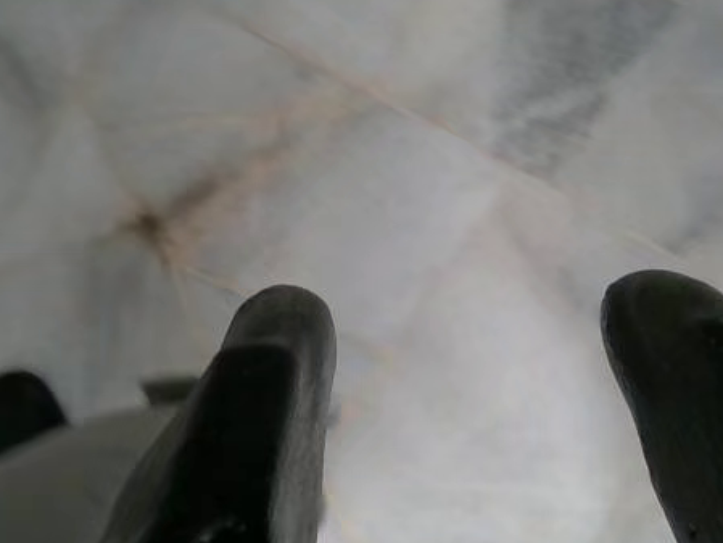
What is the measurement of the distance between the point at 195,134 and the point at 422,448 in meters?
0.380

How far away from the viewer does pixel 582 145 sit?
2.174ft

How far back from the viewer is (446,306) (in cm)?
64.5

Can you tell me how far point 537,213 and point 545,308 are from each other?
3.82 inches

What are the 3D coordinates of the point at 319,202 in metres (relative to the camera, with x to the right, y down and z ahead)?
(-0.040, -0.067, 0.645)

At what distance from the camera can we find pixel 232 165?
2.107 ft

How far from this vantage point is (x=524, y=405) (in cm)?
64.2

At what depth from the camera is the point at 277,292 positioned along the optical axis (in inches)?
3.82

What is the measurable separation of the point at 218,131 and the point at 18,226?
8.18 inches

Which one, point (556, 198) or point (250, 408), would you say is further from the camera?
point (556, 198)

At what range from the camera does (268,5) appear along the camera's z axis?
0.654 metres

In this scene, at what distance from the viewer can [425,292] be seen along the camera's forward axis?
64.5 centimetres

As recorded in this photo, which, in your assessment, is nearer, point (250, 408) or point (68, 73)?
point (250, 408)

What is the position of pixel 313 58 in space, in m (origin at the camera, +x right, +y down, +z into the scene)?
(-0.047, -0.211, 0.653)

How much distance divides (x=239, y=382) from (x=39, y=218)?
24.95 inches

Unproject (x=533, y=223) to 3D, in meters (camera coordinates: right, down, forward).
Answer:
(0.177, -0.049, 0.653)

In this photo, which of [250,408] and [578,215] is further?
[578,215]

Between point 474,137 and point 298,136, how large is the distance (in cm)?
17.7

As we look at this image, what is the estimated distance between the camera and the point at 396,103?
2.146ft

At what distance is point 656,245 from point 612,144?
0.379 feet

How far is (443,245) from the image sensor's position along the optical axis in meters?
0.648
